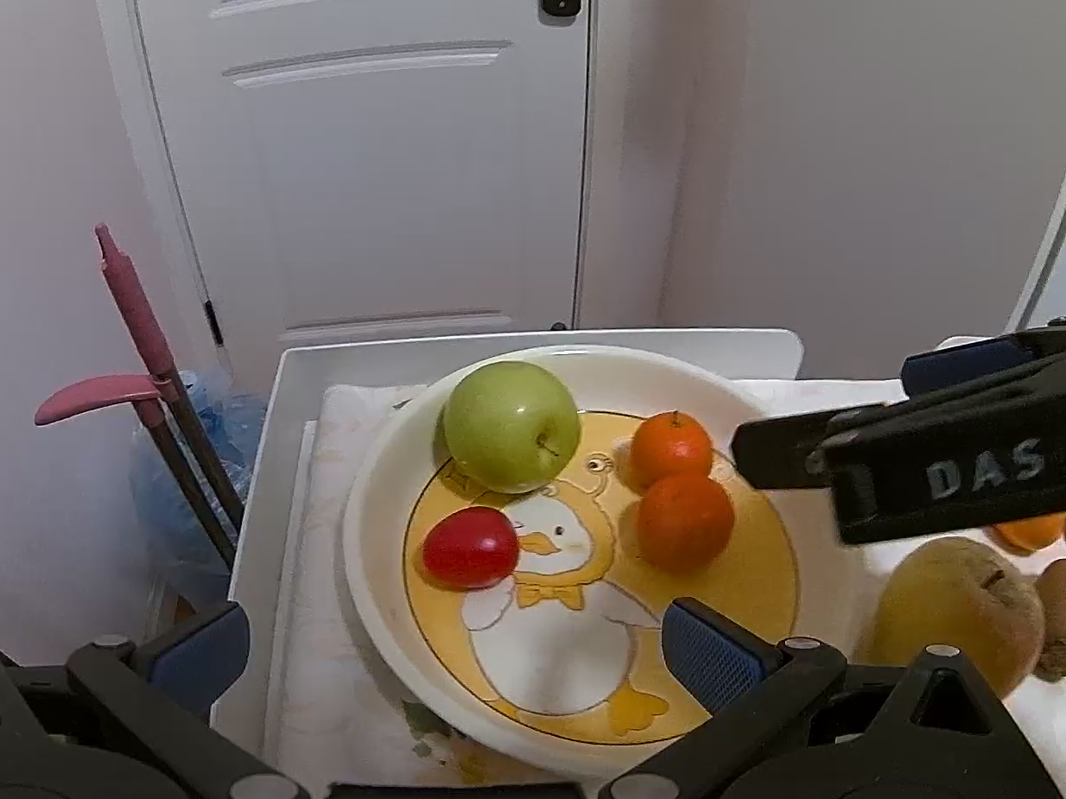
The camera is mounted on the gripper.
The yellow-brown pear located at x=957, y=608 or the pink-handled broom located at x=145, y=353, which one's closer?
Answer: The yellow-brown pear
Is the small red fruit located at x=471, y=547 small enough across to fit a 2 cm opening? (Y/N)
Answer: N
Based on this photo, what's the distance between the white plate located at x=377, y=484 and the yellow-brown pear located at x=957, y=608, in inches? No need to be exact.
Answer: 9 in
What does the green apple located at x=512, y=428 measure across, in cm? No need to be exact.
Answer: 5 cm
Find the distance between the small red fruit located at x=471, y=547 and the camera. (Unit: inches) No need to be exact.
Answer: 9 in
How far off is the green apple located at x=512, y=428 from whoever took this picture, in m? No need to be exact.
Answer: 0.24 m
